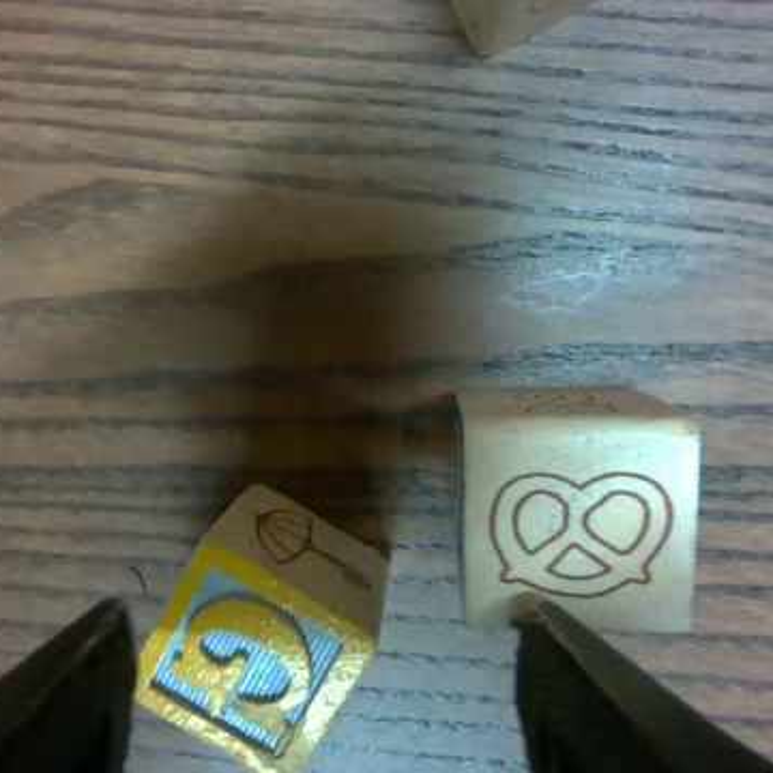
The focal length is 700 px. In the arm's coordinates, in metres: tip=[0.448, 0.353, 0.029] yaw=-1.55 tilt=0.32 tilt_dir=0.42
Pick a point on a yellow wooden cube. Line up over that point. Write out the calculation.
Yellow wooden cube: pixel (258, 647)
Where the gripper would land: (324, 626)
Error right in the image ≈ -0.009 m
Error up in the image ≈ -0.004 m
Image right, in the arm's axes = (cos(yaw), sin(yaw)) = (cos(-1.55), sin(-1.55)) = (0.021, -1.000)
Image up, in the arm's axes = (-sin(yaw), cos(yaw)) = (1.000, 0.021)
Move = error right × image right + error up × image up = -0.009 × (0.021, -1.000) + (-0.004) × (1.000, 0.021) = (-0.004, 0.009) m
Target = tip + move = (0.448, 0.353) + (-0.004, 0.009) = (0.444, 0.362) m
Distance to move = √((-0.004)² + 0.009²) = 0.010 m
Lined up before moving (within 0.02 m)? 0.010 < 0.02, so yes
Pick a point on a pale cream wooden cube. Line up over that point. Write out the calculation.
Pale cream wooden cube: pixel (578, 454)
Where the gripper would land: (324, 626)
Error right in the image ≈ 0.034 m
Error up in the image ≈ 0.026 m
Image right, in the arm's axes = (cos(yaw), sin(yaw)) = (cos(-1.55), sin(-1.55)) = (0.021, -1.000)
Image up, in the arm's axes = (-sin(yaw), cos(yaw)) = (1.000, 0.021)
Move = error right × image right + error up × image up = 0.034 × (0.021, -1.000) + 0.026 × (1.000, 0.021) = (0.027, -0.033) m
Target = tip + move = (0.448, 0.353) + (0.027, -0.033) = (0.475, 0.320) m
Distance to move = √(0.027² + (-0.033)²) = 0.043 m
Lined up before moving (within 0.02 m)? 0.043 ≥ 0.02, so no
